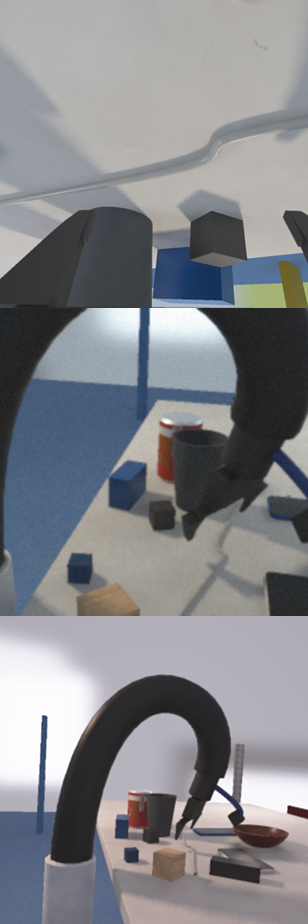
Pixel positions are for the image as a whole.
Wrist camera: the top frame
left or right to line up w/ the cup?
left
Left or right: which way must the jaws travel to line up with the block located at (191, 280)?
right
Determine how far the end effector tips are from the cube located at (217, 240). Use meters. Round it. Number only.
0.06
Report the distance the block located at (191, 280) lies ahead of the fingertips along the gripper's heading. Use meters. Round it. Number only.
0.05
